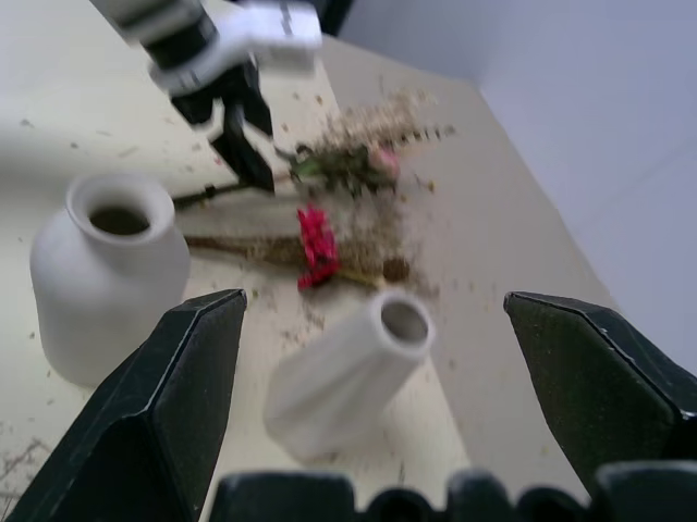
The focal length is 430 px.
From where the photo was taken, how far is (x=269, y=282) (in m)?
0.393

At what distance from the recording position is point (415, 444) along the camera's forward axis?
14.54 inches

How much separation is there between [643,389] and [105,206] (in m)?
0.232

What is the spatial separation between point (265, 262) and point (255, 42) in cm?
19.0

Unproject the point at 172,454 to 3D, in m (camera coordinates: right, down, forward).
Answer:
(-0.025, 0.028, 0.062)

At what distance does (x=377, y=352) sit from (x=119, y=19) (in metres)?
0.238

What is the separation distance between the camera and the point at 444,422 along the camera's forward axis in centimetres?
39.7

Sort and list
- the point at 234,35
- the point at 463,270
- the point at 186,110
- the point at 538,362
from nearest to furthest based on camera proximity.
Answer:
the point at 538,362 → the point at 234,35 → the point at 186,110 → the point at 463,270

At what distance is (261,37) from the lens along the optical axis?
0.914 ft

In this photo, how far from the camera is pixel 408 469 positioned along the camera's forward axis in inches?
13.90

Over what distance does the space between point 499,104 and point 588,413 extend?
0.834 m

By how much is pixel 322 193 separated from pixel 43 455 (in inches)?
13.87

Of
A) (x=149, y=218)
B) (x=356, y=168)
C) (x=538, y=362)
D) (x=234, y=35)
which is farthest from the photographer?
(x=356, y=168)

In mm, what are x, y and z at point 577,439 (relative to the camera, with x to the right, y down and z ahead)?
(43, 33, 78)

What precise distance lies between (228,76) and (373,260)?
226mm

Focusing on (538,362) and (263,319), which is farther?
(263,319)

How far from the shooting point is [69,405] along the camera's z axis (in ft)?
0.876

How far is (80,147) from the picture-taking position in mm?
380

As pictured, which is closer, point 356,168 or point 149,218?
point 149,218

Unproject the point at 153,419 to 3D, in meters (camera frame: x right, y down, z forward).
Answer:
(-0.026, 0.022, 0.058)

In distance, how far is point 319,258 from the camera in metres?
0.385

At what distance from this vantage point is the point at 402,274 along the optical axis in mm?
460

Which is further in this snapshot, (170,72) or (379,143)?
(379,143)
